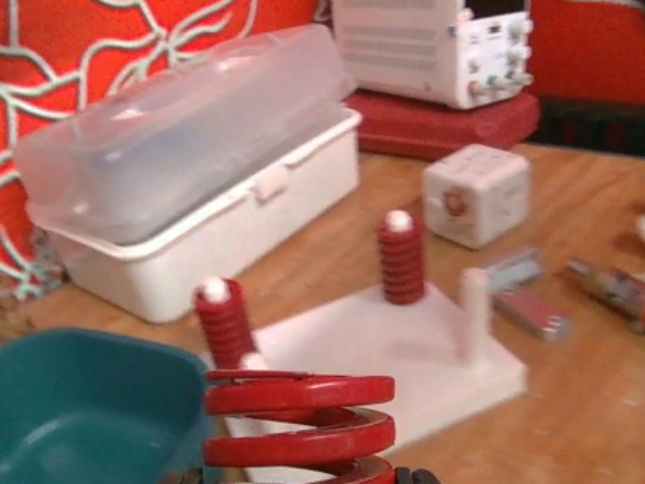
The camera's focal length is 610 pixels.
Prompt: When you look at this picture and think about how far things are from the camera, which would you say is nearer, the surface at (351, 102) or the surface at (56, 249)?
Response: The surface at (56, 249)

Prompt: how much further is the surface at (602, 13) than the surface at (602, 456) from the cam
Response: ~31.4 cm

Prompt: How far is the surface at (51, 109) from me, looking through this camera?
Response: ~53.0 cm

